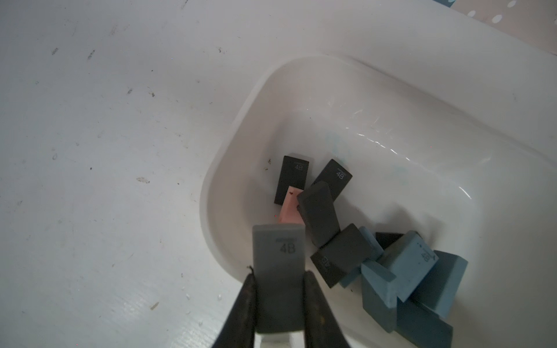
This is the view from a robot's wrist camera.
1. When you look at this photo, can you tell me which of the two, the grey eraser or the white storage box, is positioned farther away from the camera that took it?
The white storage box
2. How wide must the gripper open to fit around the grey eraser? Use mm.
22 mm
